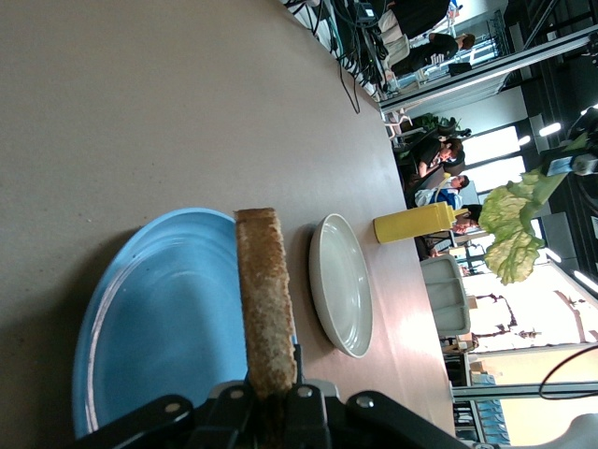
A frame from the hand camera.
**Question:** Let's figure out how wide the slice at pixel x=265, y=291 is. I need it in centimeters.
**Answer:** 1.7 centimeters

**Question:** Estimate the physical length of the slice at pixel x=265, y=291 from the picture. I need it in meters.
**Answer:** 0.065 meters

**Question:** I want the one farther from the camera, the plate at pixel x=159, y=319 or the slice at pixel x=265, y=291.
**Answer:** the plate

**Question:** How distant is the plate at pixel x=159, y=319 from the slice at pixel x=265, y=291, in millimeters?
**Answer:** 124 millimeters

